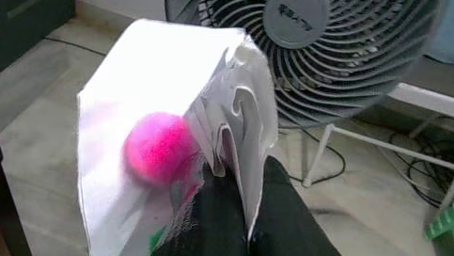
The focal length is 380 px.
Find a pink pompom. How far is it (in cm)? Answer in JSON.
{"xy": [160, 145], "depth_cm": 11.1}
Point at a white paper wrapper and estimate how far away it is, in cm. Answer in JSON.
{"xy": [206, 75], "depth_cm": 12.3}
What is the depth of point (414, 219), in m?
1.09
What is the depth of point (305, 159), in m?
1.18
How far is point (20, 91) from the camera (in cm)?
116.4
